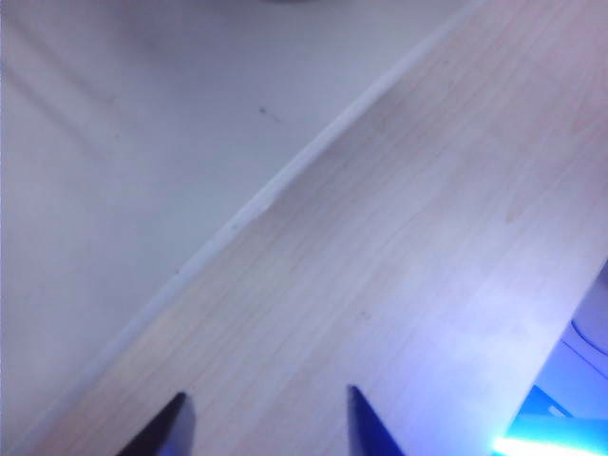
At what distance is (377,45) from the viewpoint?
18.4 cm

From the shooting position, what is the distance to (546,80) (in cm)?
26.6

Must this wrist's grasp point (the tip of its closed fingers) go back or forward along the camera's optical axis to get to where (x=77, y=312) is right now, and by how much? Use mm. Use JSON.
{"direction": "forward", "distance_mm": 47}

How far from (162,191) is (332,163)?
4.01 inches

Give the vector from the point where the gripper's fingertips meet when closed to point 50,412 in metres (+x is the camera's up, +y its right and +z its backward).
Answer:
(-0.019, -0.072, -0.039)

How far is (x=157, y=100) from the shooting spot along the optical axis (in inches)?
6.45

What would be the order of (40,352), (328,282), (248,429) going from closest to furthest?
(40,352)
(248,429)
(328,282)

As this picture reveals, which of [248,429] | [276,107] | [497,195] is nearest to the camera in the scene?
[276,107]

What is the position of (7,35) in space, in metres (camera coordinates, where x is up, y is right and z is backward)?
(0.073, -0.115, -0.161)

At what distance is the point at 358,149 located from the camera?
236 millimetres

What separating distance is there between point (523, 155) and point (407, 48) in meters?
0.110

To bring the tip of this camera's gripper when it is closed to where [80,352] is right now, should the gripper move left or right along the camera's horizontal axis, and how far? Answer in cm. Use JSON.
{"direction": "left", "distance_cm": 6.5}

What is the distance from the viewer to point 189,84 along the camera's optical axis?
0.549 ft

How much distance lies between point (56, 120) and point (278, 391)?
144 mm

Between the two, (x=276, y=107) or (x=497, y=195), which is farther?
(x=497, y=195)

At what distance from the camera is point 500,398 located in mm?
214

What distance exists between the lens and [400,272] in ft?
0.729

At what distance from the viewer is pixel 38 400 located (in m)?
0.134

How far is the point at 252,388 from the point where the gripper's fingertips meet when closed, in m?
0.110

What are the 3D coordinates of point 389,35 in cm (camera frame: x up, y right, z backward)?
(8.3, 3.3, -18.6)

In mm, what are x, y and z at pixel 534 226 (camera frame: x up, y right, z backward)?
(1, 123, -240)

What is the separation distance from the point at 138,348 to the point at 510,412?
0.591ft

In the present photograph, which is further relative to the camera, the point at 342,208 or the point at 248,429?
the point at 342,208

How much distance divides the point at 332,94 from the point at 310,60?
1.7 cm

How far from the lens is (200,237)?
6.05 inches

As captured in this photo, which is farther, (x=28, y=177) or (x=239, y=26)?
(x=239, y=26)

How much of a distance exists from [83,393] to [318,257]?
0.117 m
